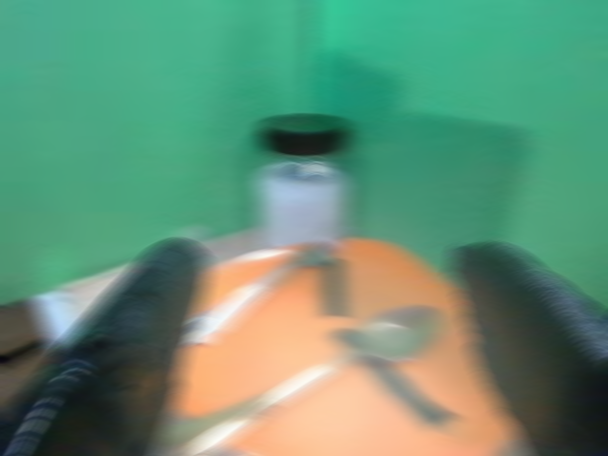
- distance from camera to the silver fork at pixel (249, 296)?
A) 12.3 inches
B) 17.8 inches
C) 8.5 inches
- A
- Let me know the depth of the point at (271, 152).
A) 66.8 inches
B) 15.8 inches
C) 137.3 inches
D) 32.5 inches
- B
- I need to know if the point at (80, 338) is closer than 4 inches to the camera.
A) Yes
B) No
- A
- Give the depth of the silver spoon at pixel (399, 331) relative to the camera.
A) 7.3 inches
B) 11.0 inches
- B
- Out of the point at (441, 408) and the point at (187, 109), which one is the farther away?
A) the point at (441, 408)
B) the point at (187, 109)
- B
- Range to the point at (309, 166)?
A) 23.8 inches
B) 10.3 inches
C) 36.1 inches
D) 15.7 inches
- D
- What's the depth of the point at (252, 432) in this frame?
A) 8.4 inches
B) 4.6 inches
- A
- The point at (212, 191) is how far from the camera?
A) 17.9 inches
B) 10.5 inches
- A
